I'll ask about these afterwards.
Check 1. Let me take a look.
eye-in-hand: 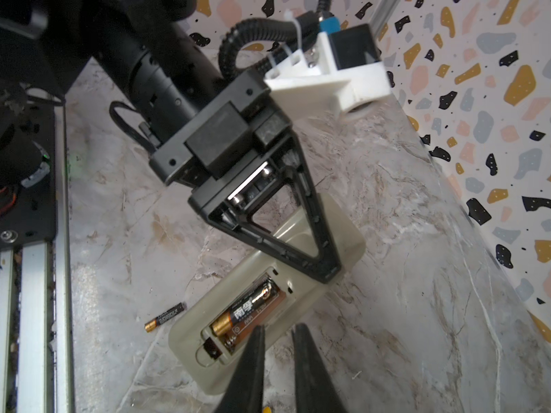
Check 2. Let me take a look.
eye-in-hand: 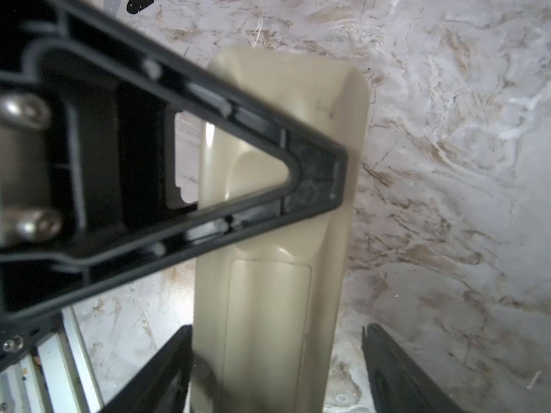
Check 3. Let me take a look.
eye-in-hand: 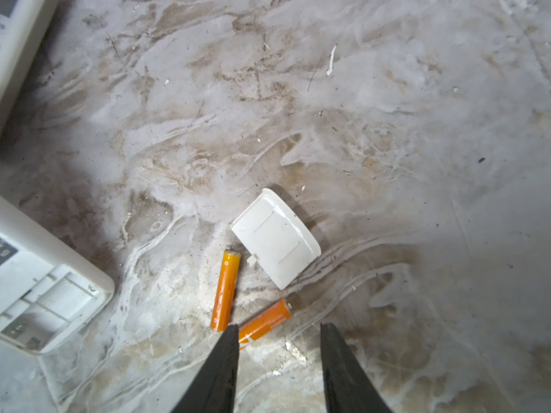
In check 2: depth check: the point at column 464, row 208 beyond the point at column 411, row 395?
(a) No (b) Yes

(b)

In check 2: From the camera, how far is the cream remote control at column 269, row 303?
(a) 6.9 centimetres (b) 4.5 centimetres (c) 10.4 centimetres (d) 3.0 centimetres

(a)

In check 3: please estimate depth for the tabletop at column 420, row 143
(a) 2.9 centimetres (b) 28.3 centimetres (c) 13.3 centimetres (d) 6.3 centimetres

(c)

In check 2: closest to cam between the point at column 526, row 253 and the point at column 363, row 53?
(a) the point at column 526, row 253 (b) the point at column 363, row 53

(a)

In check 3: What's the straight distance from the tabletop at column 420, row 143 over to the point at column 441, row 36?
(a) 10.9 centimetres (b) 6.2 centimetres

(b)

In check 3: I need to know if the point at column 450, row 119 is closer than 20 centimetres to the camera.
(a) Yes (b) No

(a)

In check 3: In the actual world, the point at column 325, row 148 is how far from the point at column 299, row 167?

1.9 centimetres

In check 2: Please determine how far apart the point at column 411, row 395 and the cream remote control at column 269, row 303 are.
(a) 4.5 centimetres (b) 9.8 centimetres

(a)

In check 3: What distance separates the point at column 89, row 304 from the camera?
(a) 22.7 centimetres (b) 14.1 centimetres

(b)

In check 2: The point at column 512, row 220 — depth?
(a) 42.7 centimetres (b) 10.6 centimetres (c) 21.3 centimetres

(c)

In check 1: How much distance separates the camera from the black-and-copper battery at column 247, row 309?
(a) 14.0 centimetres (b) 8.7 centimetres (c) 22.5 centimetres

(a)

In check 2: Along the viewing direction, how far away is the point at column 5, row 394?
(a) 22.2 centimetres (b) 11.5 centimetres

(a)

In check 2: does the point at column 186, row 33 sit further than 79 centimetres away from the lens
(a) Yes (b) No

(b)

